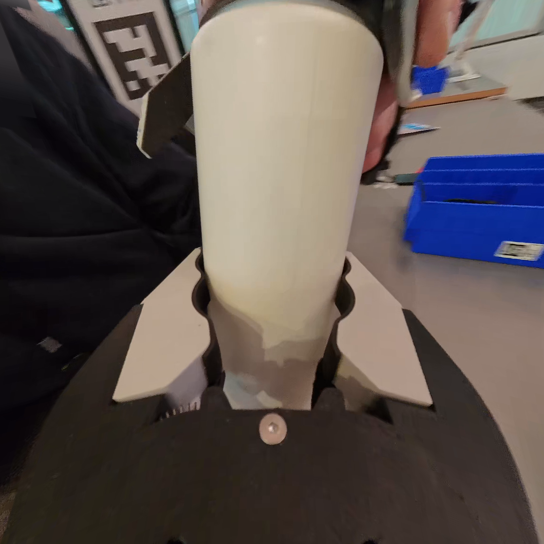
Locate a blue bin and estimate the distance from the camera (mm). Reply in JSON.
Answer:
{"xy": [471, 217], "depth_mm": 328}

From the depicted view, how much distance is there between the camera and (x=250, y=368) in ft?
0.370

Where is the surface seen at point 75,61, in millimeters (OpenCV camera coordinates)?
(-242, -260, 281)

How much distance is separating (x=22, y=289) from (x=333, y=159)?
0.954ft

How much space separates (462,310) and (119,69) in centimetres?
92.8

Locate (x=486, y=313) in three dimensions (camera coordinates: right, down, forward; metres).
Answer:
(0.283, 0.055, 0.301)

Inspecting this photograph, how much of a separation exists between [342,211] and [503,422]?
284 millimetres

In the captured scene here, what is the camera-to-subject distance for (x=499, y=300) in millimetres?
313

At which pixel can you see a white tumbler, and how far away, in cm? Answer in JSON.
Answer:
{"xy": [279, 147], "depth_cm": 7.2}

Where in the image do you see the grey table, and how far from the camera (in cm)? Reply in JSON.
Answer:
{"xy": [441, 324], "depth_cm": 30.2}

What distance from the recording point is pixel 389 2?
0.072 m

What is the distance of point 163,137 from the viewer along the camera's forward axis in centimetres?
9.8

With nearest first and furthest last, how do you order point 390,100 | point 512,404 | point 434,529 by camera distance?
point 434,529
point 390,100
point 512,404

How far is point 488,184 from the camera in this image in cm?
44.8

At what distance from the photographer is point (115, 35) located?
56.5 cm

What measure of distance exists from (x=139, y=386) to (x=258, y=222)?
0.200 feet

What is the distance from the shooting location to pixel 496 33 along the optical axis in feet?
10.346

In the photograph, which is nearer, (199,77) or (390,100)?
(199,77)

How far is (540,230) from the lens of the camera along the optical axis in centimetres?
30.4

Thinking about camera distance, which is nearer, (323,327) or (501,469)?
(501,469)
